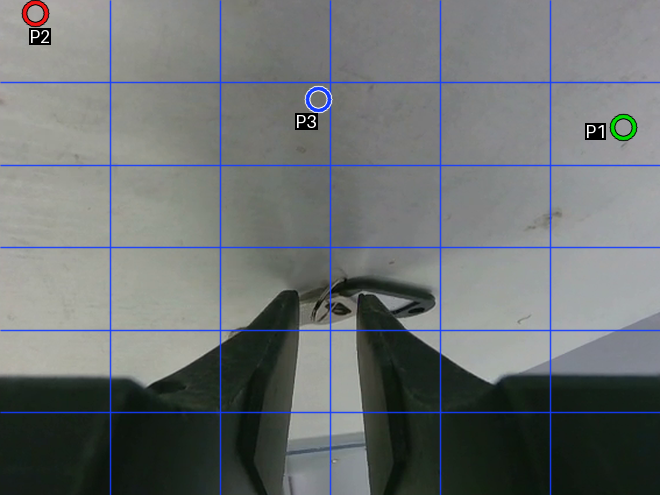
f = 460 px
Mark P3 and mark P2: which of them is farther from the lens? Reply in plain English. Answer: That's mark P3.
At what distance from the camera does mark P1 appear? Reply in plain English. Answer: Depth: 112 millimeters.
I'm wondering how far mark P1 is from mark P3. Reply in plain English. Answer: Approximately 79 millimeters.
